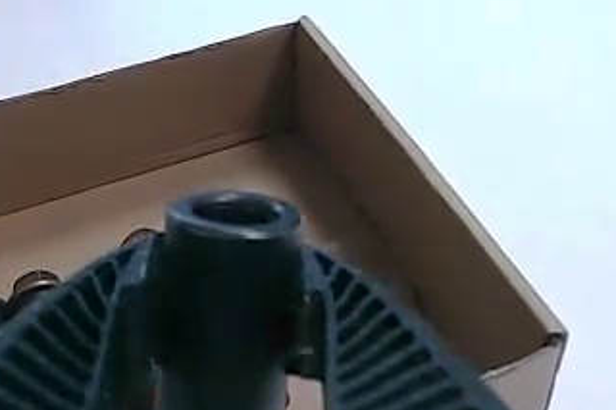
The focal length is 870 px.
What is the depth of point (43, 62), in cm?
38.7
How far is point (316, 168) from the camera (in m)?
0.318
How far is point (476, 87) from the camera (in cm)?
34.9
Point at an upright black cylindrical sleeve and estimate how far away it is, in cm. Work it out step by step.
Pixel: (222, 357)
Edge pixels: (149, 335), (305, 335)
Apparent span = 305 - 149 = 156 px
Real span ~ 2.3 cm
Depth = focal length * real span / apparent span = 870 * 2.3 / 156 = 12.8 cm
